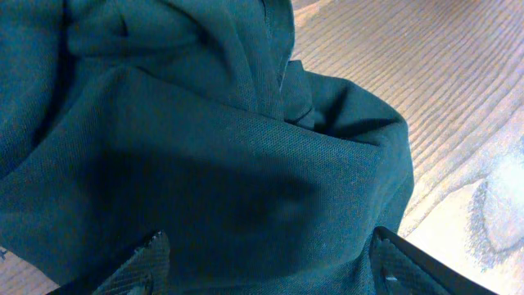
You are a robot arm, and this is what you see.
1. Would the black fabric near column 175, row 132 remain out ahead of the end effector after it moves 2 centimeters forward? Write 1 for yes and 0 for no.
1
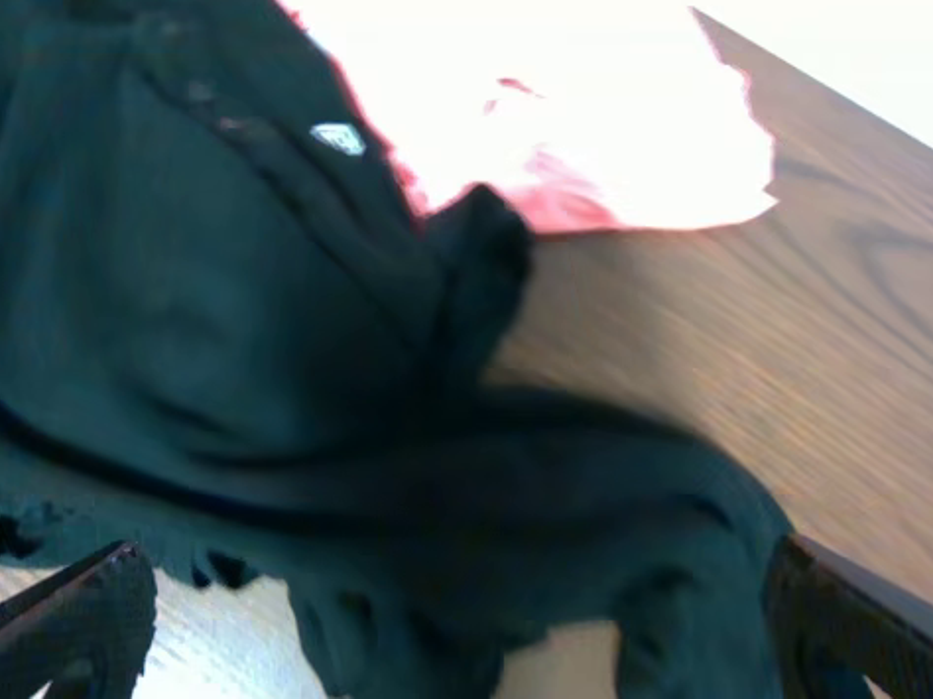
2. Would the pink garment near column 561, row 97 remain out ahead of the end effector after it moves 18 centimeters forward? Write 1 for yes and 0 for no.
1
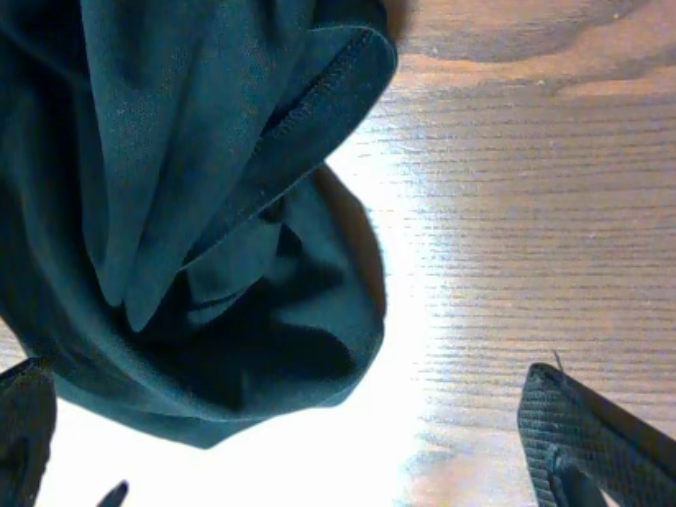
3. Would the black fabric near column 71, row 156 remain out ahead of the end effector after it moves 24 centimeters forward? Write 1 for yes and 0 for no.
0
